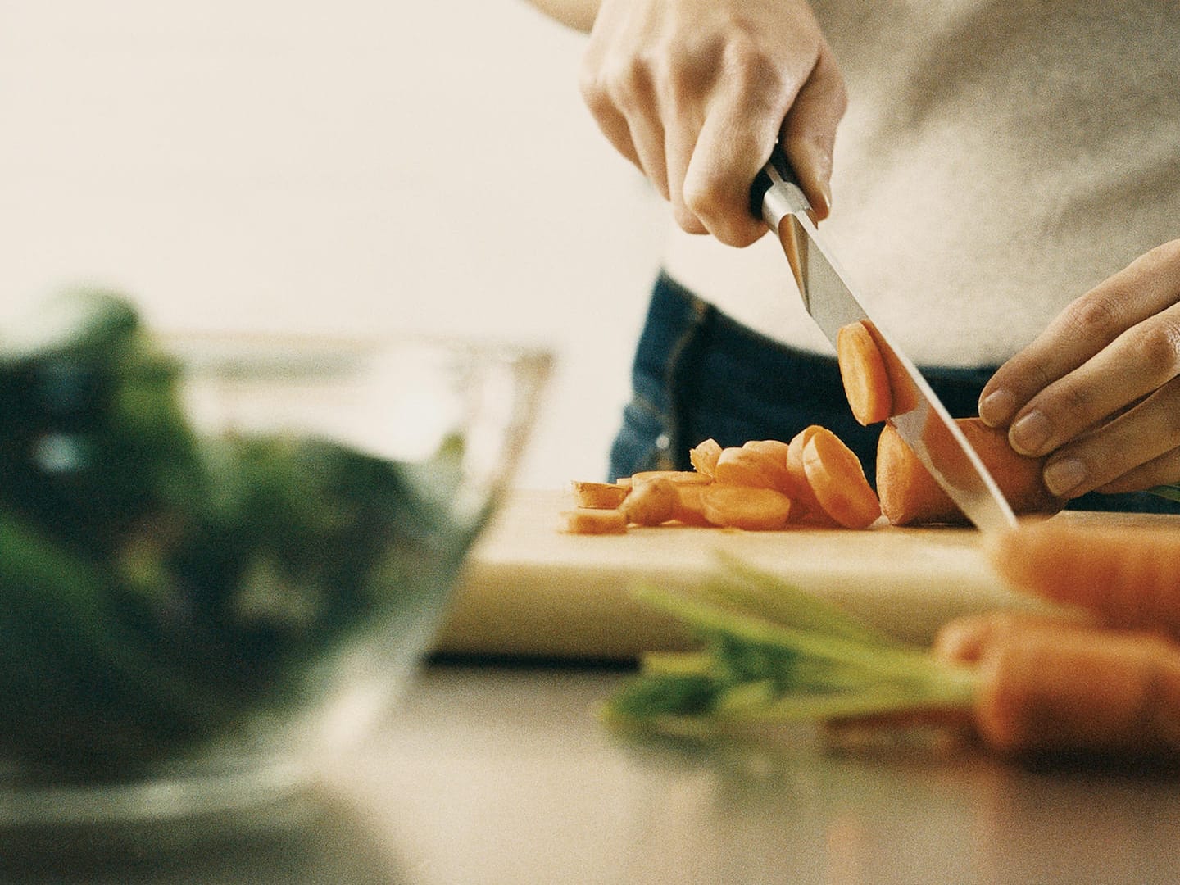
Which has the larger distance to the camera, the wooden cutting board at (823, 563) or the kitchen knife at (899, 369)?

kitchen knife

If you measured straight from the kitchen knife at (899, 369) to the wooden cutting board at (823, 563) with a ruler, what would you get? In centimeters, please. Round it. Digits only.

19

